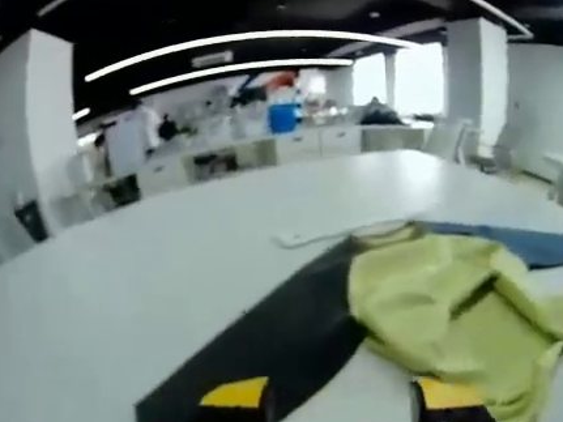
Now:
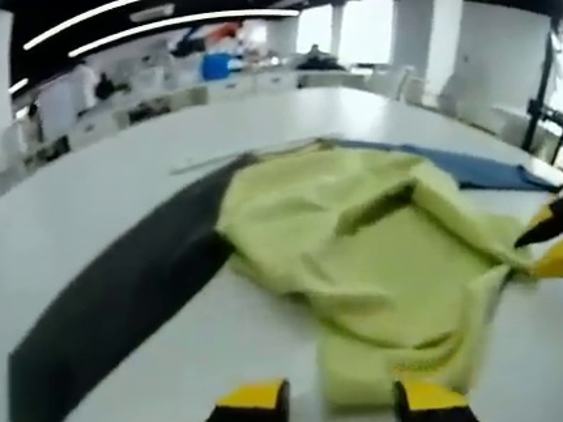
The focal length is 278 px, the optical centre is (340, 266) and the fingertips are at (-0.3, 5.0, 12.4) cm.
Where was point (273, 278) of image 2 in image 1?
[410, 360]
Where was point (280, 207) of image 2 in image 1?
[402, 299]
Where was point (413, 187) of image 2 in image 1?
[496, 278]
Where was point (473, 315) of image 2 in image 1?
[539, 382]
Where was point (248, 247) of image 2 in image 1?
[386, 335]
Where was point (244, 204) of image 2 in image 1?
[371, 295]
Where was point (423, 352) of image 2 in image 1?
[505, 407]
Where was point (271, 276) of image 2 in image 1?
[408, 358]
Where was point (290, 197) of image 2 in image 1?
[409, 291]
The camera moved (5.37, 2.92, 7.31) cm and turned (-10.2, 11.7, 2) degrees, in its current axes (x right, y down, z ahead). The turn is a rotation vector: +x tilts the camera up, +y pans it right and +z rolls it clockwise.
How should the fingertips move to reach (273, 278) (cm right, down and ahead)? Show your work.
Same point in image 1: (410, 360)
Lens distortion: too large to triangulate
Depth ≈ 16.2 cm
Right of the camera = (x - centre x) × depth / focal length = (273 - 340) × 16.2 / 278 = -3.9 cm
Down from the camera = (y - centre y) × depth / focal length = (278 - 266) × 16.2 / 278 = 0.7 cm
From the fingertips = (right, down, depth) - fingertips = (-3.9, 0.7, 16.2) - (-0.3, 5.0, 12.4) = (-3.6, -4.3, 3.8) cm
If I closed now, would that point be between the fingertips? no
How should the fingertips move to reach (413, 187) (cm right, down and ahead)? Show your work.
Same point in image 1: (496, 278)
Lens distortion: too large to triangulate
Depth ≈ 25.0 cm
Right of the camera ≈ 7.0 cm
Down from the camera ≈ -7.5 cm
From the fingertips = (right, down, depth) - fingertips = (7.0, -7.5, 25.0) - (-0.3, 5.0, 12.4) = (7.3, -12.5, 12.6) cm
If I closed now, would that point be between the fingertips? no
